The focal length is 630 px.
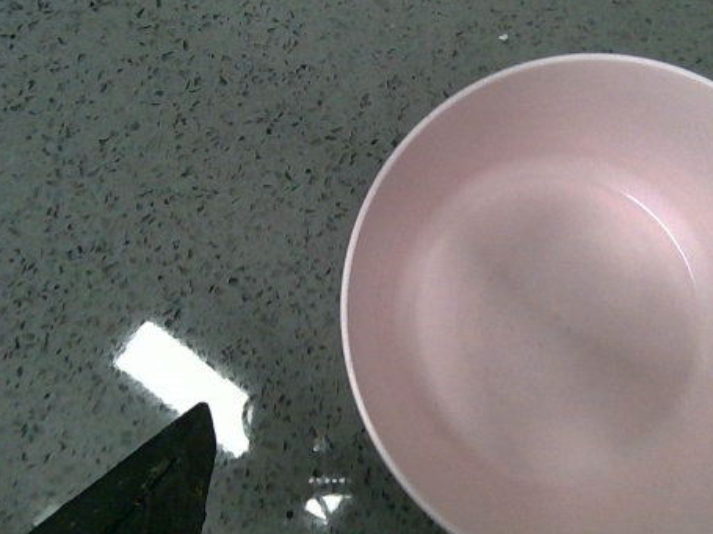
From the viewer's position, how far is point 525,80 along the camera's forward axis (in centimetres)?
15.8

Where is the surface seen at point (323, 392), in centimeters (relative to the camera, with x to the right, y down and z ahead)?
(-0.9, 3.5, 17.6)

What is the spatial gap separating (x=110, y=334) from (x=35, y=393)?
26 mm

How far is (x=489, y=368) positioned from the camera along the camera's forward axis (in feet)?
0.561

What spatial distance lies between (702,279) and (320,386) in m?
0.112

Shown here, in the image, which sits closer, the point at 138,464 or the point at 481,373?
the point at 138,464

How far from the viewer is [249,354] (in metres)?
0.178

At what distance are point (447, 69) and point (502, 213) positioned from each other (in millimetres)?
47

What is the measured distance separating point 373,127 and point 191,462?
0.120 metres

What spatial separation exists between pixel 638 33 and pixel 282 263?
0.129 metres

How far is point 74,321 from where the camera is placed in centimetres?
18.3

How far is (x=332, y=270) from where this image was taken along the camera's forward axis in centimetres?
18.0

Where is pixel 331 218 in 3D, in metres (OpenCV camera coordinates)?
(-0.007, -0.014, 0.183)

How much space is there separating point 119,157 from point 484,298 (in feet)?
0.375

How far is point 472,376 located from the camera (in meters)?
0.170

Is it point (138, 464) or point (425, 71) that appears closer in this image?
point (138, 464)

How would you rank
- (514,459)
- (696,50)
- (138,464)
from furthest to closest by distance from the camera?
(696,50) → (514,459) → (138,464)

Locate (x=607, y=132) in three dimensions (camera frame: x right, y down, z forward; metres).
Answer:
(0.069, -0.037, 0.168)

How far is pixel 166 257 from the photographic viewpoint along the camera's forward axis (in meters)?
0.184

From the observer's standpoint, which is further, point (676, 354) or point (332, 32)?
point (332, 32)

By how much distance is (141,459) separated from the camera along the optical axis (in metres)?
0.086

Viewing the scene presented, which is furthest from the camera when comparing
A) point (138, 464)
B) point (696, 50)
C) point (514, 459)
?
point (696, 50)

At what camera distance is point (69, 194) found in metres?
0.189
